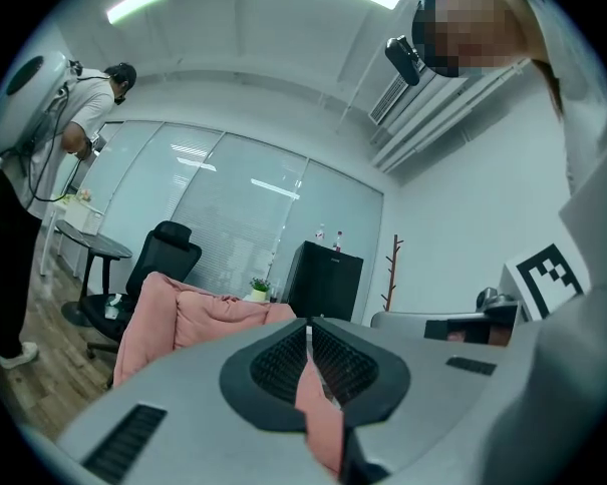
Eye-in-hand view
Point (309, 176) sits 1615 mm from the camera.
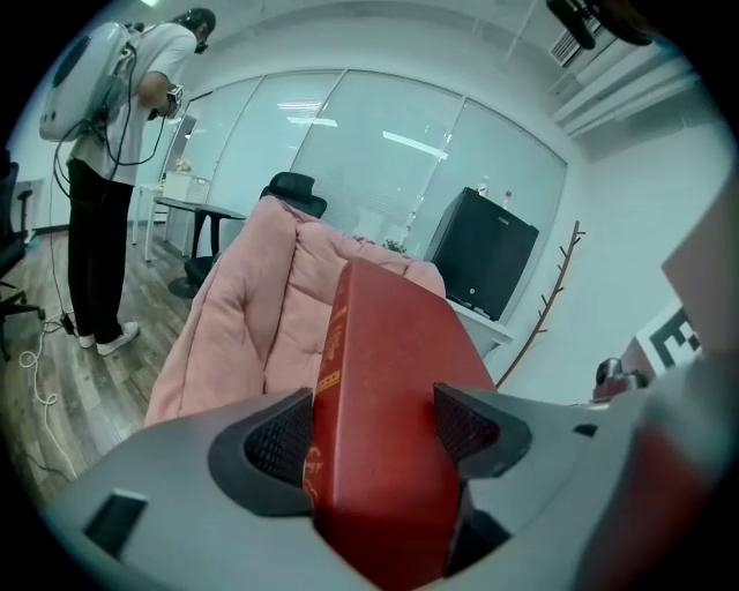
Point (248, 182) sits 1249 mm from the camera.
